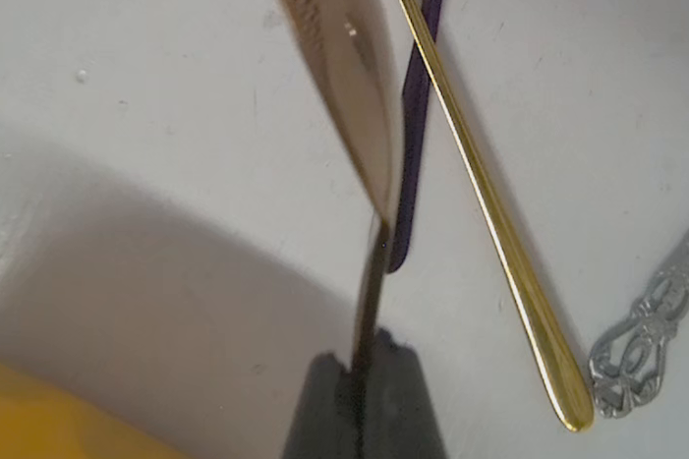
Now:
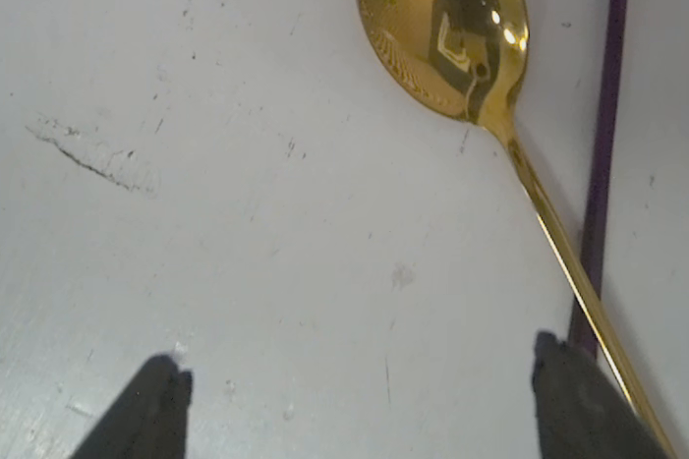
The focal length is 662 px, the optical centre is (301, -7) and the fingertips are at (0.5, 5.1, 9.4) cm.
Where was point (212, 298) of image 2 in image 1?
[110, 32]
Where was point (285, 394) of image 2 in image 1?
[168, 113]
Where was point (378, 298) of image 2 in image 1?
[250, 38]
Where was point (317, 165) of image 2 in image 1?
out of view
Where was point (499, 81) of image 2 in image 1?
out of view
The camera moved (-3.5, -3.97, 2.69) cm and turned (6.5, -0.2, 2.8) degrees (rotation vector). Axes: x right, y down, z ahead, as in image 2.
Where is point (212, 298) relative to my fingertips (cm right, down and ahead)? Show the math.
Same point in image 1: (110, 32)
Lens distortion: small, but non-square pixels can throw off triangulation
Estimated depth ≈ 18.1 cm
Right of the camera ≈ -2.5 cm
Down from the camera ≈ 7.8 cm
Offset = (right, down, depth) - fingertips = (-2.5, 7.8, 18.1) - (0.5, 5.1, 9.4) = (-3.0, 2.7, 8.7) cm
Would closing now pinch that exact spot? no
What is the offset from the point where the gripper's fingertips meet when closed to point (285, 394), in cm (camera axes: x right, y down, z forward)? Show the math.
Same point in image 1: (168, 113)
Lens distortion: small, but non-square pixels can throw off triangulation
Estimated depth ≈ 17.7 cm
Right of the camera ≈ -0.5 cm
Down from the camera ≈ 10.0 cm
Offset = (right, down, depth) - fingertips = (-0.5, 10.0, 17.7) - (0.5, 5.1, 9.4) = (-1.0, 4.9, 8.3) cm
Would closing now pinch that exact spot? no
